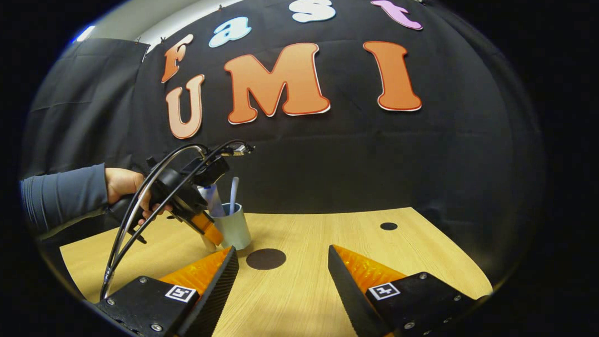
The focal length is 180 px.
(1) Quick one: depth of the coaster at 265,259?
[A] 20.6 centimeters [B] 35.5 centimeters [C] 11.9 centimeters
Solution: B
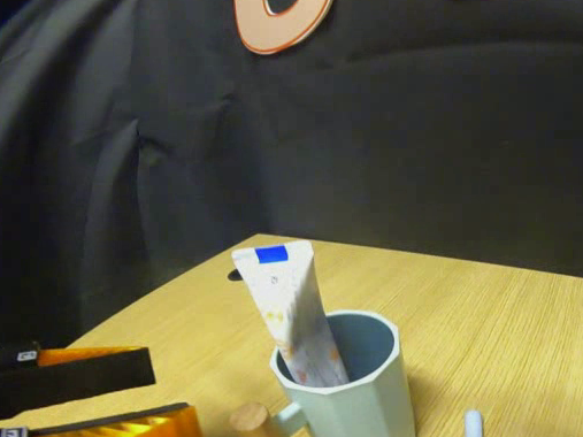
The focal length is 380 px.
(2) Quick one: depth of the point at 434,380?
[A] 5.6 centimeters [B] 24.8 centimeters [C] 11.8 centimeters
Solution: B
